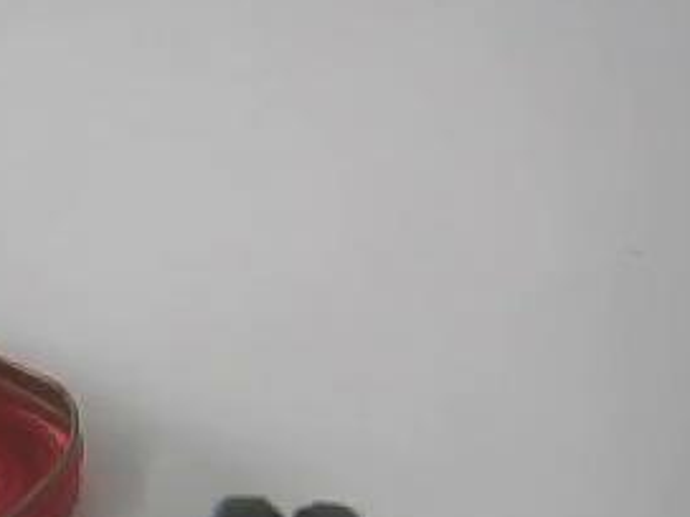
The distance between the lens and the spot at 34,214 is 437 mm.
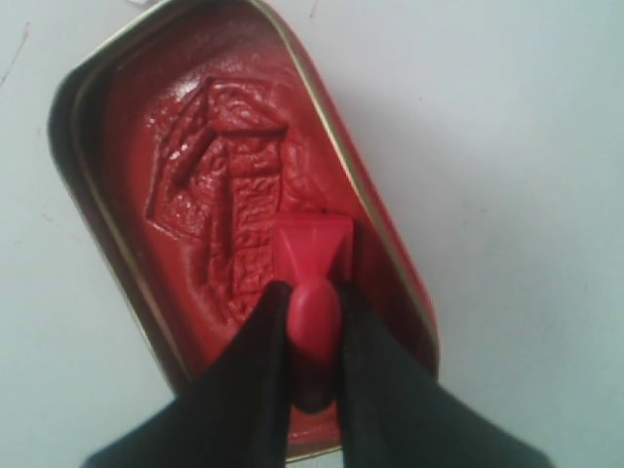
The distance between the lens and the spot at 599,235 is 181 mm.
